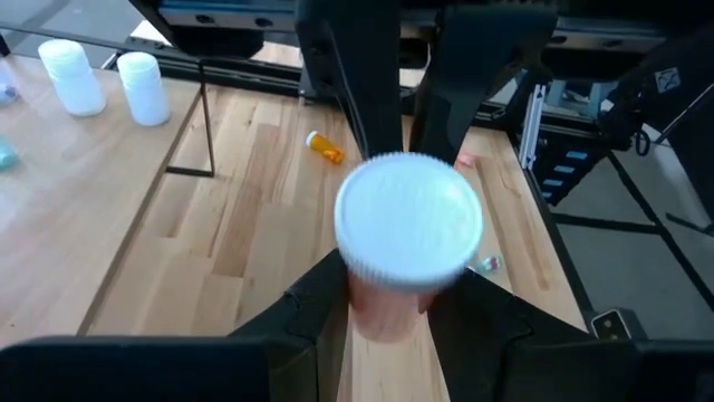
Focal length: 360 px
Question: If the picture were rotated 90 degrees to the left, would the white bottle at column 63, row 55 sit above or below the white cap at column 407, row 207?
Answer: below

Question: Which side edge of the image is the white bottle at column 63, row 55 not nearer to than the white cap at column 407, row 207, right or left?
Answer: right

